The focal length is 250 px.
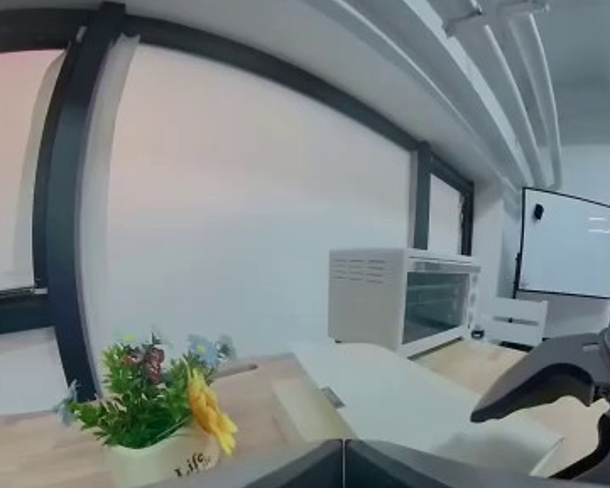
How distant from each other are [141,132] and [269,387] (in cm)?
83.4

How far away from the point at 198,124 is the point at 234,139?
133mm

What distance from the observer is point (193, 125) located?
85.4cm

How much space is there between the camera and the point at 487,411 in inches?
5.05

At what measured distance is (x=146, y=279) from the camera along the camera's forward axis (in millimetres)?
744

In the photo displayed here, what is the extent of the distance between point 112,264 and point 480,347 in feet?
3.731

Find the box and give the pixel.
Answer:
(387,387)

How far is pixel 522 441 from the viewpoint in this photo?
0.119 meters

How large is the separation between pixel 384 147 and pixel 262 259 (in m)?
0.980

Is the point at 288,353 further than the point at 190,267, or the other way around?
the point at 190,267

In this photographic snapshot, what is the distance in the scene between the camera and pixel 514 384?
0.410 feet

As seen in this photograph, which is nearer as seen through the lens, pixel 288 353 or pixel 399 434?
pixel 399 434

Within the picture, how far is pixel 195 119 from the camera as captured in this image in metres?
0.857

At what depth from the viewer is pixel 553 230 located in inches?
63.18

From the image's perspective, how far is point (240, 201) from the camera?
946mm

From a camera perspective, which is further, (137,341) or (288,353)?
(288,353)

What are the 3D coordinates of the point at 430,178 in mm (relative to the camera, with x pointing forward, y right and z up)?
(1571, 793, 464)

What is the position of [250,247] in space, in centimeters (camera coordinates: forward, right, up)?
(95.8, -19.9, -0.9)
